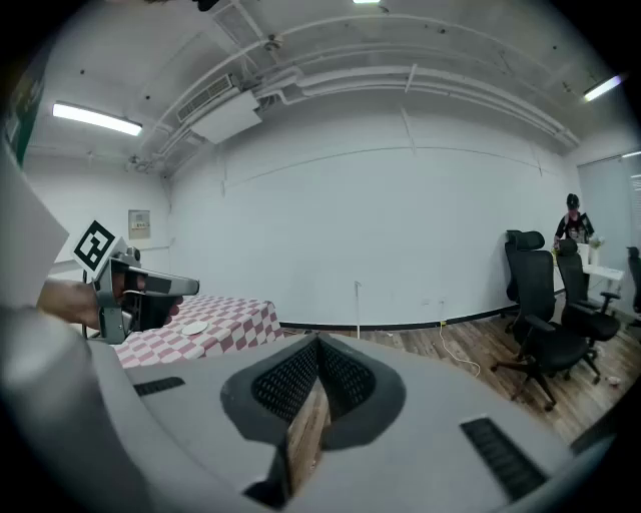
Query: Give me the depth of the spot at (421, 343). Answer in m.
Result: 1.29 m.
Query: which one closer to camera, the spot at (278, 353) or the spot at (403, 325)?
Result: The spot at (278, 353).
Query: Please tell me the depth of the spot at (379, 190) as seen from the camera. Answer in m.
Result: 1.46 m.
Query: What's the depth to the spot at (277, 262)? Answer in m.
Result: 1.83 m.
